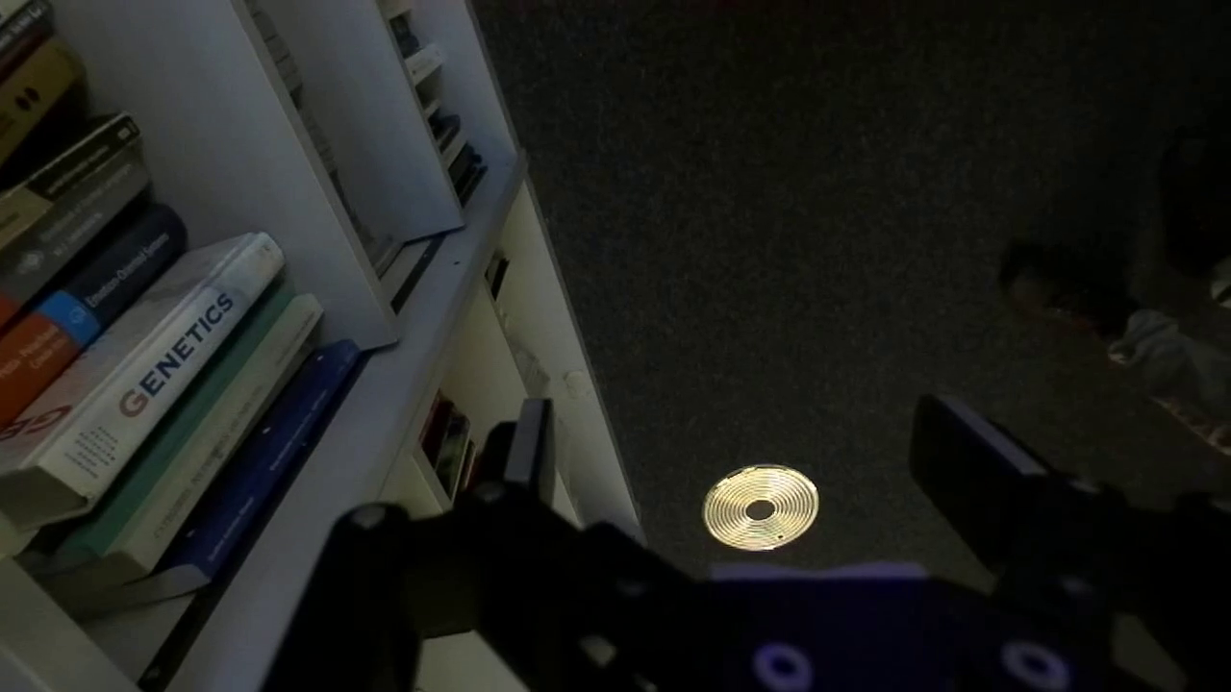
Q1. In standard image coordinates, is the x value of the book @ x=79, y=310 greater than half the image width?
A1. No

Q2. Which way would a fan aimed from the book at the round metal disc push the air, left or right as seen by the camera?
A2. Right

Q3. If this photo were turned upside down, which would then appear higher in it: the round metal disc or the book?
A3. The round metal disc

